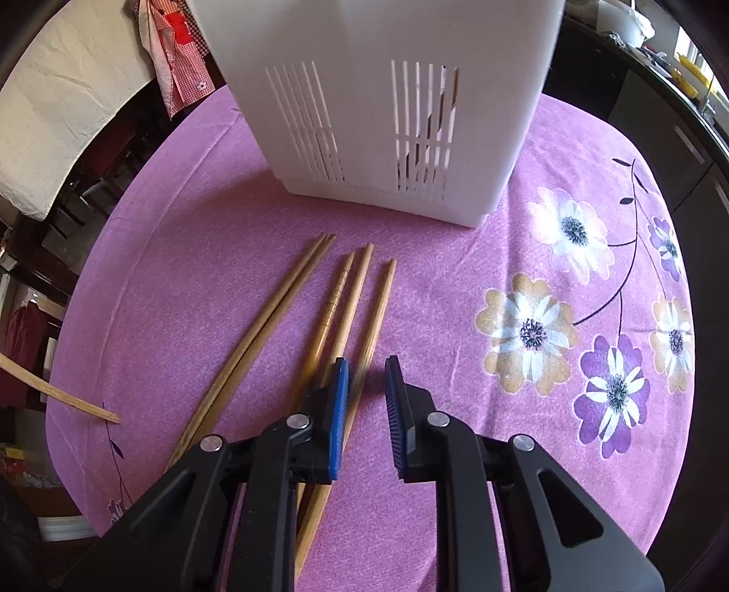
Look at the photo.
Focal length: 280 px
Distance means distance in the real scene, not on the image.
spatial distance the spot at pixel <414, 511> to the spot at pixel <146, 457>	0.17 m
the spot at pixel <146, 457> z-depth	0.12 m
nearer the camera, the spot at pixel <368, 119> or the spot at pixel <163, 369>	the spot at pixel <368, 119>
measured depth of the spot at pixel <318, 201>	0.17 m
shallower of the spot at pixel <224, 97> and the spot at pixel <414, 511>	the spot at pixel <414, 511>
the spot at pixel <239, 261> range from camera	0.16 m
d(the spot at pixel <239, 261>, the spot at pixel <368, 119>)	0.11 m
